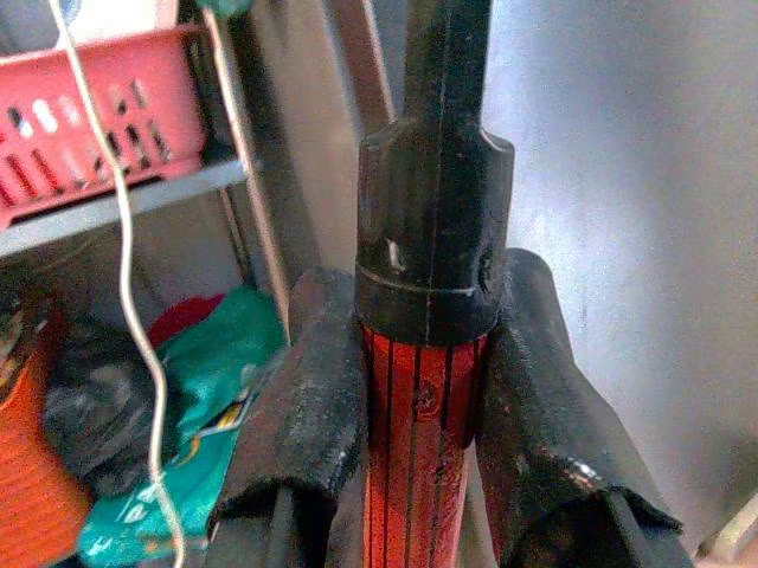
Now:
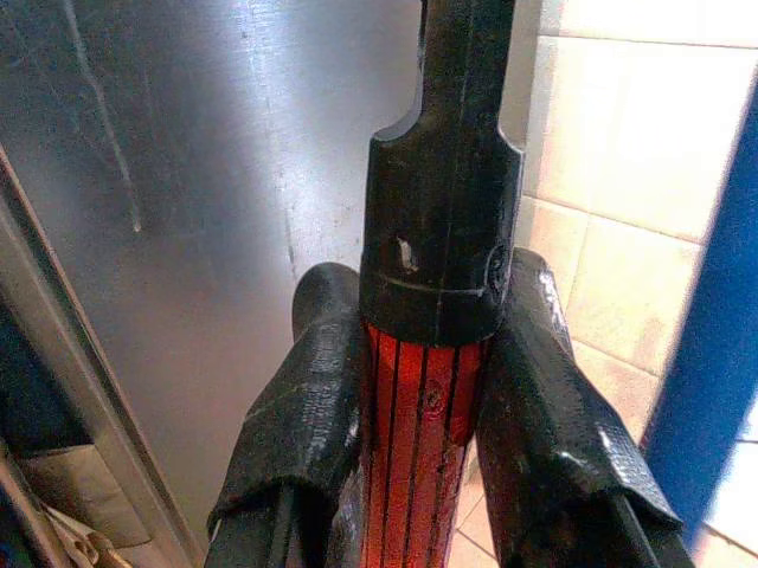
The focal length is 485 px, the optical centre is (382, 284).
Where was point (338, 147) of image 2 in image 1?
[632, 237]
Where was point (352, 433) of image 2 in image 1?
on the gripper
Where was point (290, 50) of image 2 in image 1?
[608, 169]
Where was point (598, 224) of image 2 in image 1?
out of view
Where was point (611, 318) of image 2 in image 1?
out of view
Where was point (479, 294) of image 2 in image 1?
on the gripper
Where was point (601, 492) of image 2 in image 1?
on the gripper
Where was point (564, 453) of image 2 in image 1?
on the gripper
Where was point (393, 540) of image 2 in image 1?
moved
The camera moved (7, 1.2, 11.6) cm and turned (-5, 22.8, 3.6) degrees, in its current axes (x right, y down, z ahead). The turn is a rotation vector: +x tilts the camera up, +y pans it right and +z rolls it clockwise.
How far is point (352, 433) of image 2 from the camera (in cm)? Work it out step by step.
In image 1: it moves with the camera, so can't triangulate
Estimated depth: about 6.2 cm
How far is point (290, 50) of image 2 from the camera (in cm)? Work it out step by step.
In image 1: (608, 169)
Lens distortion: small
With the camera's turn undone = (608, 169) rotated by (5, -22.8, -3.6) degrees = (395, 128)
Parallax in x = 395 - 290 = 105 px
Pixels from centre = 395 - 382 = 13 px
Depth = (focal length * move right - pixels from centre * move ahead) / parallax = (485 * 7 - 13 * 11.6) / 105 = (3395 - 150.8) / 105 = 3244.2 / 105 = 30.9 cm
